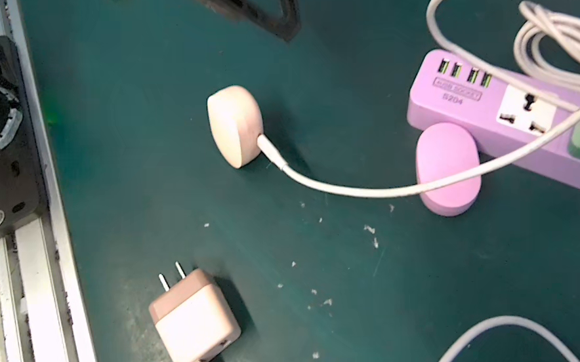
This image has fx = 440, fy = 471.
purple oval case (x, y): (447, 168)
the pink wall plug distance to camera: 29 centimetres
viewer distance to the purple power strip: 29 centimetres
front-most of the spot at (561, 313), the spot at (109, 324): the spot at (561, 313)
